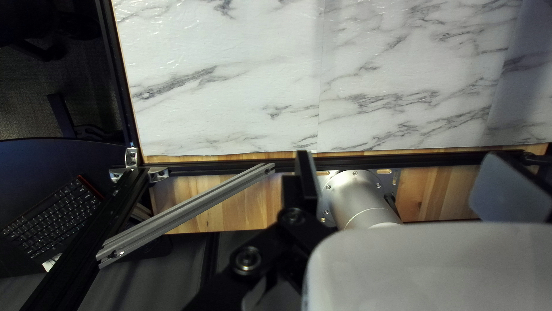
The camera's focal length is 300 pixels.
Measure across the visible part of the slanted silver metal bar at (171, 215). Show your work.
Real span ≈ 28.6 cm
Endpoints: (96, 258), (266, 163)
Apparent span = √((266 - 96)² + (258 - 163)²) = 195 px
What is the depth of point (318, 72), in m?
0.490
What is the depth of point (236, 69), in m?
0.478
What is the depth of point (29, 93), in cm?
129.8
